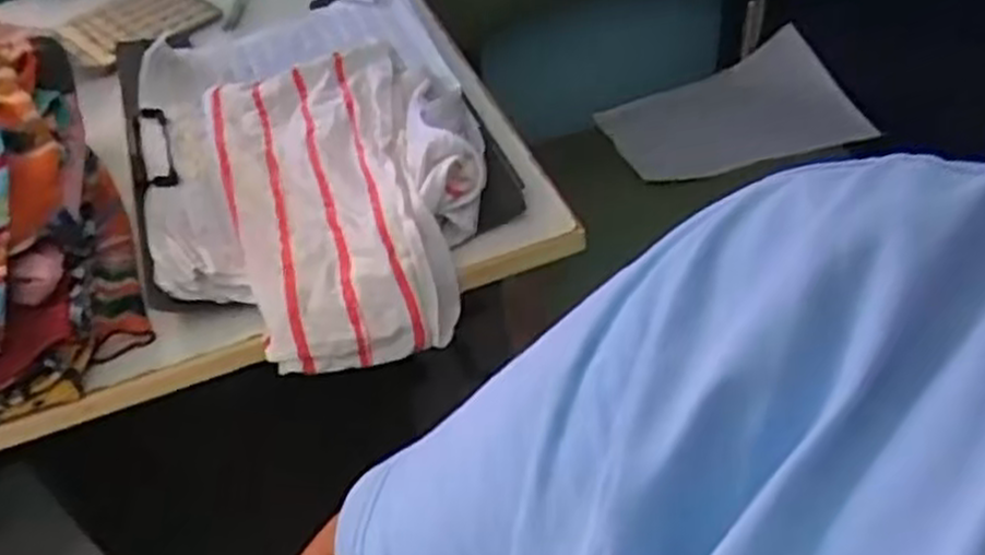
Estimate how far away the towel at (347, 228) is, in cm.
57.9
